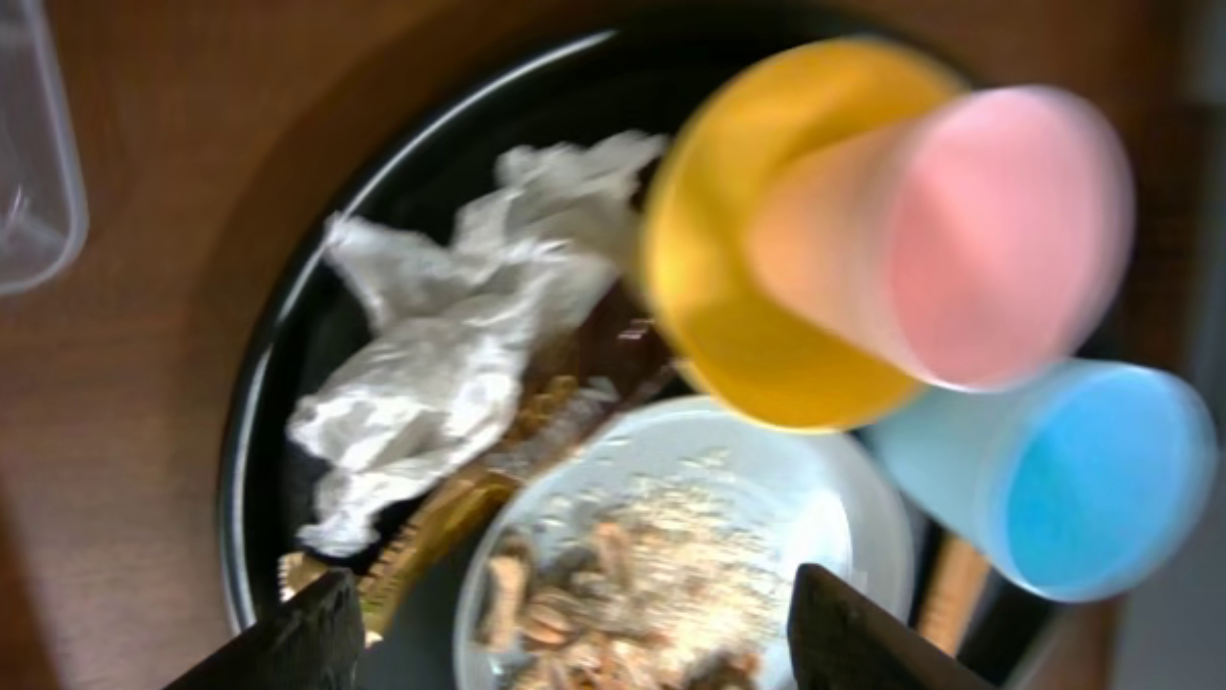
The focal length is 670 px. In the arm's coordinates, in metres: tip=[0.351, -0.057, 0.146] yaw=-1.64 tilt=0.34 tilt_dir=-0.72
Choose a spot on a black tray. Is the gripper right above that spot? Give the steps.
Black tray: pixel (631, 74)
Spot straight below the gripper: (503, 417)
Offset right in the image ~ 0.048 m
Offset up in the image ~ 0.109 m
Image right, in the arm's axes = (cos(yaw), sin(yaw)) = (cos(-1.64), sin(-1.64)) = (-0.069, -0.998)
Image up, in the arm's axes = (-sin(yaw), cos(yaw)) = (0.998, -0.069)
Move = offset right * image right + offset up * image up = 0.048 * (-0.069, -0.998) + 0.109 * (0.998, -0.069) = (0.105, -0.055) m
Target = tip + move = (0.351, -0.057) + (0.105, -0.055) = (0.456, -0.112) m
Length of the move = sqrt(0.105**2 + (-0.055)**2) = 0.119 m
Lined up (within 0.02 m)? 0.119 >= 0.02, so no
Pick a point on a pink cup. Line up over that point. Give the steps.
Pink cup: pixel (939, 233)
Spot straight below the gripper: (503, 417)
Offset right in the image ~ 0.109 m
Offset up in the image ~ 0.056 m
Image right, in the arm's axes = (cos(yaw), sin(yaw)) = (cos(-1.64), sin(-1.64)) = (-0.069, -0.998)
Image up, in the arm's axes = (-sin(yaw), cos(yaw)) = (0.998, -0.069)
Move = offset right * image right + offset up * image up = 0.109 * (-0.069, -0.998) + 0.056 * (0.998, -0.069) = (0.048, -0.113) m
Target = tip + move = (0.351, -0.057) + (0.048, -0.113) = (0.399, -0.170) m
Length of the move = sqrt(0.048**2 + (-0.113)**2) = 0.123 m
Already lined up (within 0.02 m)? 0.123 >= 0.02, so no
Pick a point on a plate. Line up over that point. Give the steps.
Plate: pixel (798, 488)
Spot straight below the gripper: (503, 417)
Offset right in the image ~ 0.125 m
Offset up in the image ~ -0.047 m
Image right, in the arm's axes = (cos(yaw), sin(yaw)) = (cos(-1.64), sin(-1.64)) = (-0.069, -0.998)
Image up, in the arm's axes = (-sin(yaw), cos(yaw)) = (0.998, -0.069)
Move = offset right * image right + offset up * image up = 0.125 * (-0.069, -0.998) + (-0.047) * (0.998, -0.069) = (-0.056, -0.122) m
Target = tip + move = (0.351, -0.057) + (-0.056, -0.122) = (0.295, -0.179) m
Length of the move = sqrt((-0.056)**2 + (-0.122)**2) = 0.134 m
Already lined up (within 0.02 m)? 0.134 >= 0.02, so no
